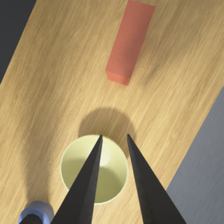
(1) whats closer to the camera the block @ [128, 41] or point [206, 107]
Solution: the block @ [128, 41]
(2) whats closer to the camera point [82, 125] or point [0, 50]
Solution: point [82, 125]
(3) From where this photo was taken, how far away is the bowl @ [108, 167]? Answer in inches.
Solution: about 9.4 inches
(4) Camera distance of point [37, 218]? Answer in inches.
Solution: about 9.3 inches
(5) What's the distance from my viewpoint to point [108, 80]? Answer in inches.
Solution: about 9.5 inches
